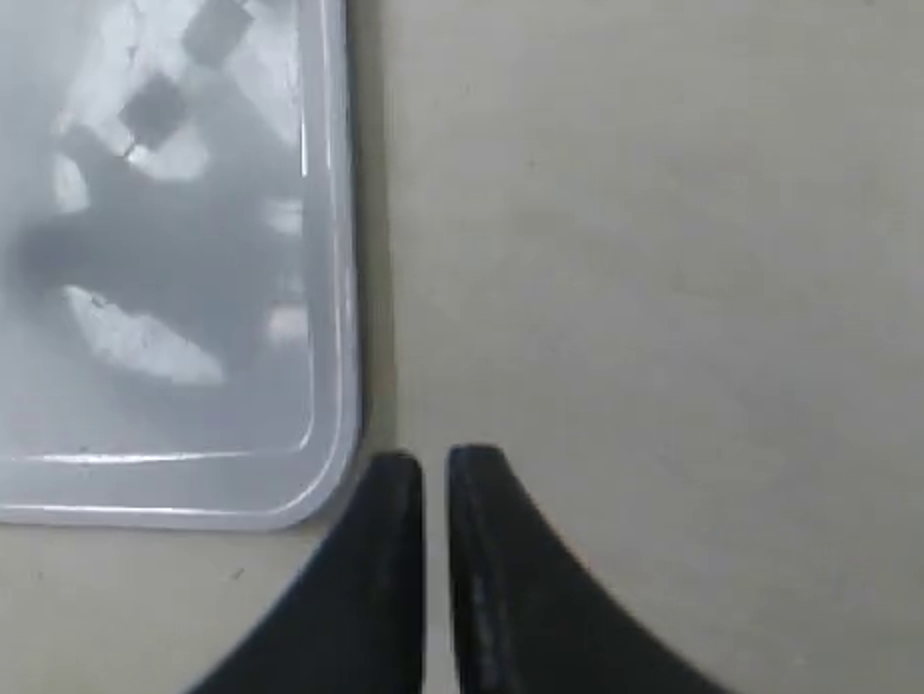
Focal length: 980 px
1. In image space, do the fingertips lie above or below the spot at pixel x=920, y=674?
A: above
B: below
A: above
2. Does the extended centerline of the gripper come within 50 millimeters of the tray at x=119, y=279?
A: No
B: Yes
A: No
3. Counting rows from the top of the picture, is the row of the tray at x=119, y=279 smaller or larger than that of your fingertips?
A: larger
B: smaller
B: smaller
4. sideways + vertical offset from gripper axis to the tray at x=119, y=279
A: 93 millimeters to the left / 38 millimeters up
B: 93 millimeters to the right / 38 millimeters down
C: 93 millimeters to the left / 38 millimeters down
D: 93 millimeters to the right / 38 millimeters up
C: 93 millimeters to the left / 38 millimeters down
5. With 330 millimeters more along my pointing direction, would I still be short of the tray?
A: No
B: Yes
A: No
